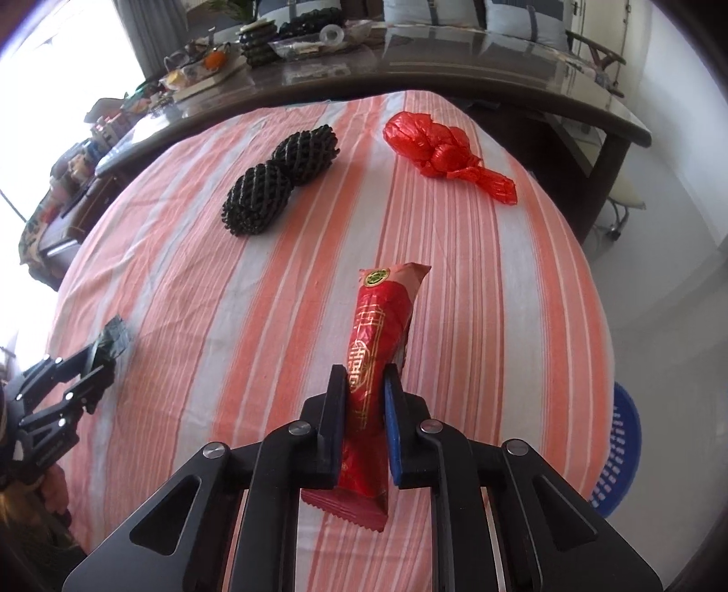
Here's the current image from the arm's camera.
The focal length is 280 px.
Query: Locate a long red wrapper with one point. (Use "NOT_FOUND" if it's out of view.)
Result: (x=380, y=337)
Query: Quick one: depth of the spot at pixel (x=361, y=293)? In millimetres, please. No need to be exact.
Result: 125 mm
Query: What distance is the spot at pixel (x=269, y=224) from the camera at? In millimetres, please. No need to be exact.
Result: 220 mm
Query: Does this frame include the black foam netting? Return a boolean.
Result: true
